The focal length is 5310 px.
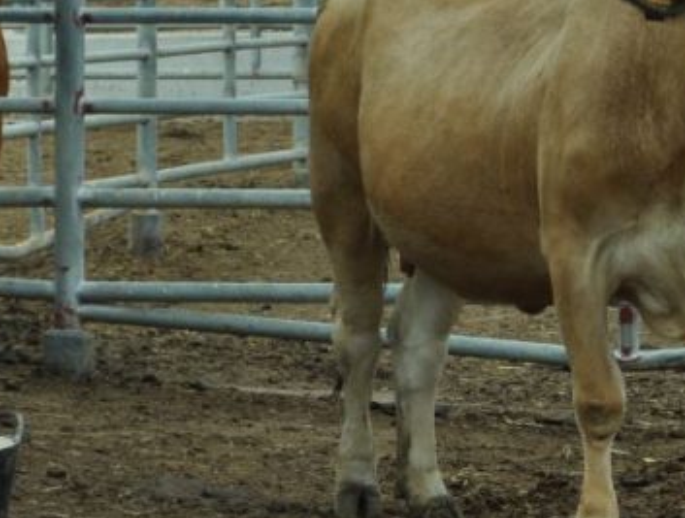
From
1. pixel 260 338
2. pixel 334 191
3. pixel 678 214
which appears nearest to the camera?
pixel 678 214

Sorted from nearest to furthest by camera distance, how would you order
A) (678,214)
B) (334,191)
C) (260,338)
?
1. (678,214)
2. (334,191)
3. (260,338)

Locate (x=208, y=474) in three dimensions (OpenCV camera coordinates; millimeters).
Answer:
(-360, 579, 14294)

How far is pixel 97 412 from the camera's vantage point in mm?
16050

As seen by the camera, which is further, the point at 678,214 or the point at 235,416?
the point at 235,416

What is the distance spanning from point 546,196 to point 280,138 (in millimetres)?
18845

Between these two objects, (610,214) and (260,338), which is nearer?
(610,214)

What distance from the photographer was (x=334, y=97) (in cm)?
1412

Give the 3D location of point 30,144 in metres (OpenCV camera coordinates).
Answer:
(-1.35, -0.50, 23.06)

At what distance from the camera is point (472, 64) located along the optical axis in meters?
13.1

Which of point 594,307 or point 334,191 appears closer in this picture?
point 594,307

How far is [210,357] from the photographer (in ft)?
60.5

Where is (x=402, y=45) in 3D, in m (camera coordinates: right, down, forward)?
(0.15, -0.54, 13.54)

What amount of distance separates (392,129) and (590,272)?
1397 mm

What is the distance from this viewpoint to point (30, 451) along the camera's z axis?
1445 cm

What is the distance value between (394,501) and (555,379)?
4131 millimetres

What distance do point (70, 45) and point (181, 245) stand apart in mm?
6022

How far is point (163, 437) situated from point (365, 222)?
1.36 metres

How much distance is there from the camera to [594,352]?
12025 mm

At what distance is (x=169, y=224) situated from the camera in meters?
24.2

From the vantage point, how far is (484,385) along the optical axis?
58.4ft

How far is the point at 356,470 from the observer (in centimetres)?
1347

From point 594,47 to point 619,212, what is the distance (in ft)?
1.41
